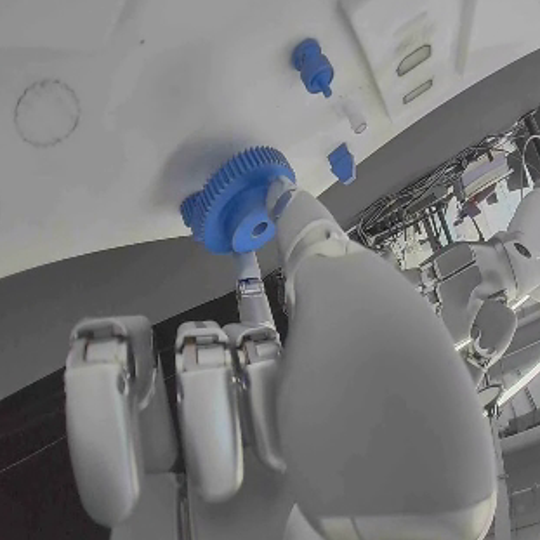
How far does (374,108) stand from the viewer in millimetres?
148

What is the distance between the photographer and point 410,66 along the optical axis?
0.10 meters

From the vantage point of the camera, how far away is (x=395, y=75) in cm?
10.8

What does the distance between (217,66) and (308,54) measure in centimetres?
3.7

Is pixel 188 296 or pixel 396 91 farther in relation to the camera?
pixel 188 296

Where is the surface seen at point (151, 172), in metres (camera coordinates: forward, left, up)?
(0.111, 0.061, 0.040)

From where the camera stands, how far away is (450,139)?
0.29 m

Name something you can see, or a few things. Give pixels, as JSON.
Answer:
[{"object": "gear", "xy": [238, 204]}, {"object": "board", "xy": [108, 21]}]

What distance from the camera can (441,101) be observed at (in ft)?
0.53

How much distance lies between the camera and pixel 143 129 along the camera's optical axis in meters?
0.09

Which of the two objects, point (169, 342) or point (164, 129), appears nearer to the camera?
point (164, 129)

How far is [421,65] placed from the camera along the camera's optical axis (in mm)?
102

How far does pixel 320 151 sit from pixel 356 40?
9.2cm

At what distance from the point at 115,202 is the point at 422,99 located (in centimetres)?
21.6

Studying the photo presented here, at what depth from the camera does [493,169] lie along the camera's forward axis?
0.54 metres

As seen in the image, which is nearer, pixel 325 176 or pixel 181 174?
pixel 181 174

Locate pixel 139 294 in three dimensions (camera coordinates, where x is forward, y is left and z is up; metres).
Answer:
(0.251, 0.151, -0.020)
